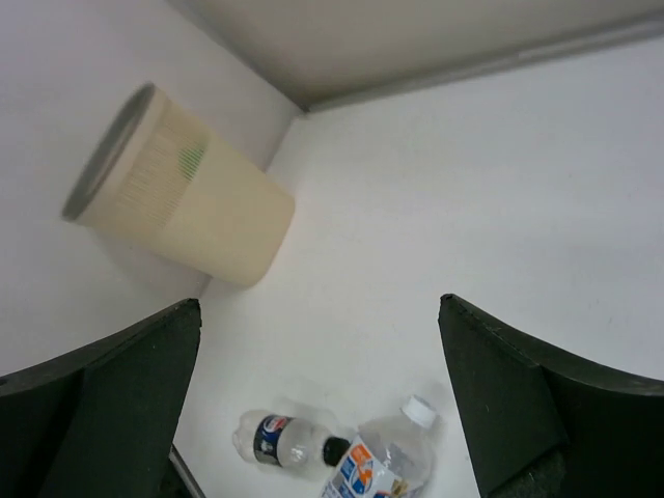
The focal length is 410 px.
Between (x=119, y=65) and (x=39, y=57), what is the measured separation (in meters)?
0.122

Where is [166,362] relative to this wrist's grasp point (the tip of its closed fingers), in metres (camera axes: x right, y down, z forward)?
(-0.043, 0.013, -0.031)

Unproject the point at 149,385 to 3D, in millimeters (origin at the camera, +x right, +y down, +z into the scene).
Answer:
(-49, 35, 108)

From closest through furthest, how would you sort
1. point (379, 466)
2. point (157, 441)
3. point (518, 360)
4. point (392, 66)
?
1. point (518, 360)
2. point (157, 441)
3. point (379, 466)
4. point (392, 66)

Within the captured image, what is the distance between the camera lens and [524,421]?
0.082 m

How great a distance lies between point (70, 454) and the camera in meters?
0.076

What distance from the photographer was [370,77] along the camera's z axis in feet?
2.556

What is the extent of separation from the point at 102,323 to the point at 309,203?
460 millimetres

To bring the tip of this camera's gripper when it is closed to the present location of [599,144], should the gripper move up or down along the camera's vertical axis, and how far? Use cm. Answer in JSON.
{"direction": "up", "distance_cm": 12.6}

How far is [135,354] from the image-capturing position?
0.100m

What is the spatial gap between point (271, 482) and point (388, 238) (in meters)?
0.345

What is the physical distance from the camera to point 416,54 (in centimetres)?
66.7

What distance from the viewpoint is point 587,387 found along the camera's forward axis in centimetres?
6.6

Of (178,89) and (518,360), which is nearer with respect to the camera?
(518,360)

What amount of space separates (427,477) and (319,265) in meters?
0.342

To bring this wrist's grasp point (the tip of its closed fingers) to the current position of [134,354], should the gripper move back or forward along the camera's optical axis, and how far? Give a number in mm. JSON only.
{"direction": "back", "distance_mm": 49}

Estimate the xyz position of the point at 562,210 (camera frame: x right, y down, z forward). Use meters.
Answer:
(0.225, -0.041, 0.400)

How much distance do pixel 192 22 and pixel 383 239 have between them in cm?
62.6

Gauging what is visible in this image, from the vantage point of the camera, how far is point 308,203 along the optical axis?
2.408 ft

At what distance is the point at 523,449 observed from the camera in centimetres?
8.3

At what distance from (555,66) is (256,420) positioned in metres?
0.571

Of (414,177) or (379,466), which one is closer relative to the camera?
(379,466)

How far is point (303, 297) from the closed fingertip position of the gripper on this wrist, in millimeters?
482

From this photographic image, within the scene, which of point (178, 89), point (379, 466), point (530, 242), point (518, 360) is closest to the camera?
point (518, 360)

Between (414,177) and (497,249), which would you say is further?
(414,177)

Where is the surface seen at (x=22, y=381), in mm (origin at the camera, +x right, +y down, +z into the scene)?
(-59, 25, 77)

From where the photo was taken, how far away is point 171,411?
12.1cm
